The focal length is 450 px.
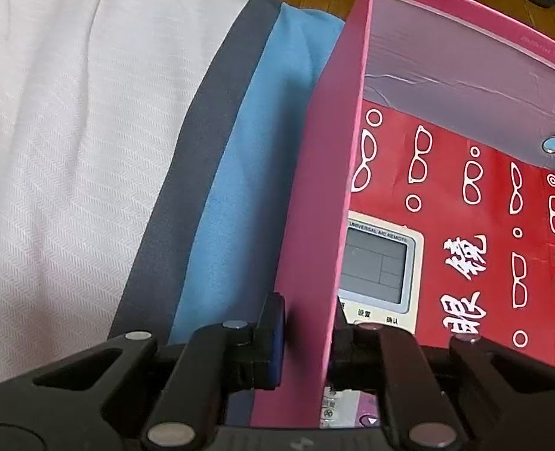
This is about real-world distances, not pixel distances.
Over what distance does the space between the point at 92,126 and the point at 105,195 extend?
0.04m

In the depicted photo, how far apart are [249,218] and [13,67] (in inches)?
7.24

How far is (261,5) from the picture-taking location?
30.9cm

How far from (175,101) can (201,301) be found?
0.12 metres

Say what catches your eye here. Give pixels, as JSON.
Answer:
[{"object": "pink box", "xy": [312, 216]}]

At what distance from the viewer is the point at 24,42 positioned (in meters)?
0.25

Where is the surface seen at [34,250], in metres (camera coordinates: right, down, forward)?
(-0.124, 0.014, 0.205)

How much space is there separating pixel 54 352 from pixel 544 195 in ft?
1.01

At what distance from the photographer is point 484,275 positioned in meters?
0.23

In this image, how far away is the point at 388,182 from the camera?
0.24m

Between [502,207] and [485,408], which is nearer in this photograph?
[485,408]

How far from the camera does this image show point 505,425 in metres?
0.06

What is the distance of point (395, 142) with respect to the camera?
9.86 inches

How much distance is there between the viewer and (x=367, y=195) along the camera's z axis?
0.24m

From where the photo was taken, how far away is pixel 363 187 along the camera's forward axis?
238 mm

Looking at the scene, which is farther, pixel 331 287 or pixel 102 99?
pixel 102 99

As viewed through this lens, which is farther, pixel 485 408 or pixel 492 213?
pixel 492 213

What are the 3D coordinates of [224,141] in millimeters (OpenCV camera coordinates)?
(-31, -48, 253)
